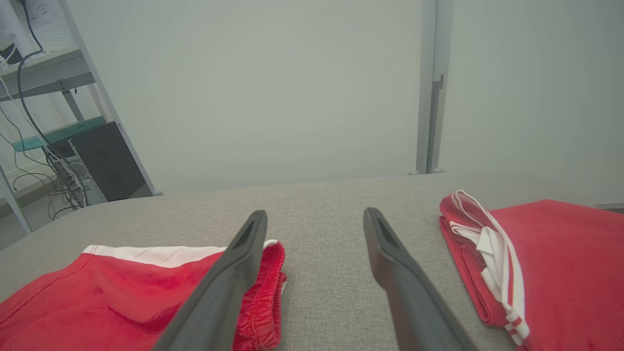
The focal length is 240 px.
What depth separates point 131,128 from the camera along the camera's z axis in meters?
0.736

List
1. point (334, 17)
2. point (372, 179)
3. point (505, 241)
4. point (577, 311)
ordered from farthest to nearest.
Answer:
1. point (334, 17)
2. point (372, 179)
3. point (505, 241)
4. point (577, 311)

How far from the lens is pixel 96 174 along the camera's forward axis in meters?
1.077

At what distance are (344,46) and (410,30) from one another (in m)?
0.157

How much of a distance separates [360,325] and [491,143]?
0.663m

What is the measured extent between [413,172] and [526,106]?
320 mm

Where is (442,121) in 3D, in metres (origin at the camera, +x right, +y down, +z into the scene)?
(0.350, -0.141, 0.635)

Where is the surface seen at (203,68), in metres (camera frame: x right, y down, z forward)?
(-0.290, -0.285, 0.637)

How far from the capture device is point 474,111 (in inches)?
24.23

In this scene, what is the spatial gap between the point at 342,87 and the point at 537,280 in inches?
21.54

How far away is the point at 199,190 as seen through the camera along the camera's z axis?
81.5 centimetres

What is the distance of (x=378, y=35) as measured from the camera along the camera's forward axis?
56.8 centimetres

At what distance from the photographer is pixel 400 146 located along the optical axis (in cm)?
67.3

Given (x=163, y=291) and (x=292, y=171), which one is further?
(x=292, y=171)

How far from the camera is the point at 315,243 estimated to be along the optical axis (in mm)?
297

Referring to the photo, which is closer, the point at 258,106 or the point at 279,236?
the point at 279,236

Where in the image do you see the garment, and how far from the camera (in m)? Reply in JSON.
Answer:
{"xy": [126, 297], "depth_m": 0.247}

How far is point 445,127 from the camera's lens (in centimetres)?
64.0
